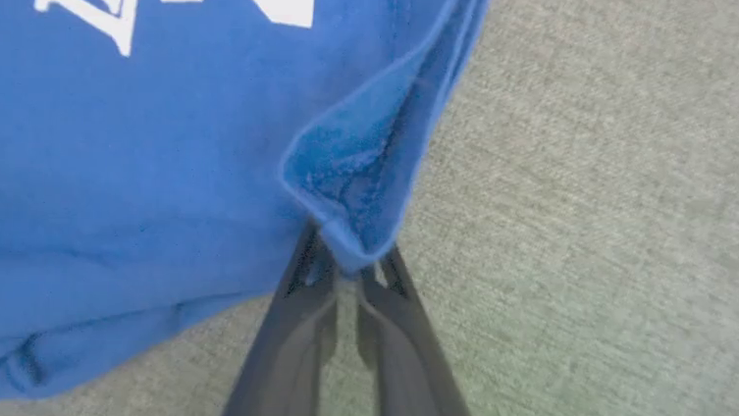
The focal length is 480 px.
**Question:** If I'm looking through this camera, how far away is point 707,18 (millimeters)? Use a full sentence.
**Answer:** Point 707,18 sits 112 mm from the camera.

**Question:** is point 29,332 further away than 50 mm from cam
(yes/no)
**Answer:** Yes

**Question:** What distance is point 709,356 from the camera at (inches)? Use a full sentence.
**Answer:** Relative to the camera, point 709,356 sits at a depth of 4.2 in.

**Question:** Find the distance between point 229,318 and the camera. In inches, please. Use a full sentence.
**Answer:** The z-distance from the camera to point 229,318 is 3.9 in.

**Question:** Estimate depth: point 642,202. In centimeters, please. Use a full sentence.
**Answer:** Along the camera's viewing axis, point 642,202 is 10.7 cm out.

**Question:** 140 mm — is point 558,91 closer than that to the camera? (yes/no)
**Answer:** Yes

